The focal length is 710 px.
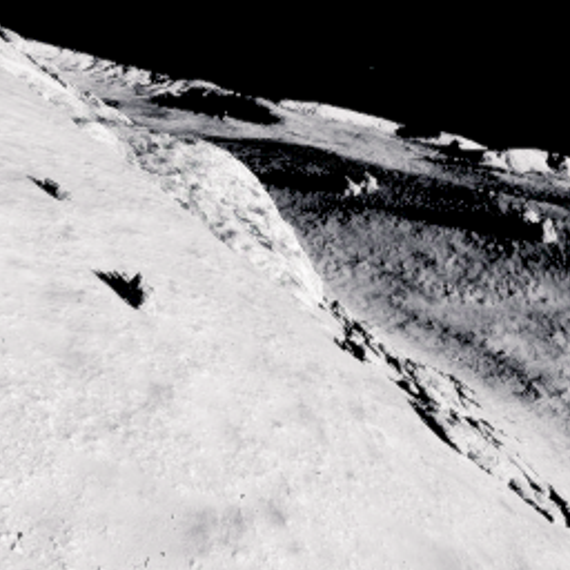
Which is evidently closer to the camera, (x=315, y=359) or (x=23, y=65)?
(x=315, y=359)

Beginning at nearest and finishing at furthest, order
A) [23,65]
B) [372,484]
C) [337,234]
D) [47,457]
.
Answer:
[47,457] < [372,484] < [23,65] < [337,234]

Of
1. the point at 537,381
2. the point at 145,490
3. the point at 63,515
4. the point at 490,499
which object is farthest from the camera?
the point at 537,381

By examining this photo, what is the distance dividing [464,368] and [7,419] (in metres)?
44.0

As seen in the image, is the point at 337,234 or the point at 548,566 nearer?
the point at 548,566

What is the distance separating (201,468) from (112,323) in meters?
2.75

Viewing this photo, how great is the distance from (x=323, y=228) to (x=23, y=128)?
204ft

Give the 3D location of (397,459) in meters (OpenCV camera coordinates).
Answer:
(1.80, 2.73, 12.65)

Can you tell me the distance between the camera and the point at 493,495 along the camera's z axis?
15.1 metres

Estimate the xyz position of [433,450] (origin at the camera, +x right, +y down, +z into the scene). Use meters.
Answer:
(2.83, 3.06, 15.00)

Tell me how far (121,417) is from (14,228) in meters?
4.39

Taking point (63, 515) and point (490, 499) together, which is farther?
point (490, 499)

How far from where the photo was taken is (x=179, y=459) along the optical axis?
8.23 m

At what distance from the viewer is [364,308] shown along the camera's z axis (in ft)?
188

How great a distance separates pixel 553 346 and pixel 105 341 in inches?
2208

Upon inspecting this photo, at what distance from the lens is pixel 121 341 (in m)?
9.92

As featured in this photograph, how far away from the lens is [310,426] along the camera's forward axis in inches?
449

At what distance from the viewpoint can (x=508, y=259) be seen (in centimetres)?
7875

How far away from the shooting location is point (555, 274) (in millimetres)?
77315

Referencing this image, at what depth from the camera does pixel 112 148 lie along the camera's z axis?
69.4ft

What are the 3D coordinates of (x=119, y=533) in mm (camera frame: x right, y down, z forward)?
(-1456, 2064, 6578)

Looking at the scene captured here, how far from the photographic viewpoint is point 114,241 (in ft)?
44.0

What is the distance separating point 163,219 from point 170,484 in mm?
10155
